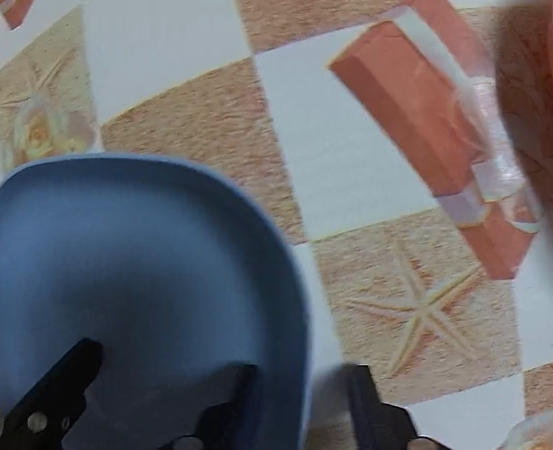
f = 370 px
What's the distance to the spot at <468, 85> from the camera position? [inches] The depth is 4.6 inches.
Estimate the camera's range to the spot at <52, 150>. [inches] 5.9 inches from the camera.
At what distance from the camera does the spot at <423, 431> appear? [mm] 121 millimetres.
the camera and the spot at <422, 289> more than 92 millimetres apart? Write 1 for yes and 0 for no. 1
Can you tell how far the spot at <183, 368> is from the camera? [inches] Its depth is about 5.2 inches.
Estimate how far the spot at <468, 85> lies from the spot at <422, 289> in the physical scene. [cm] About 7.7 centimetres apart.
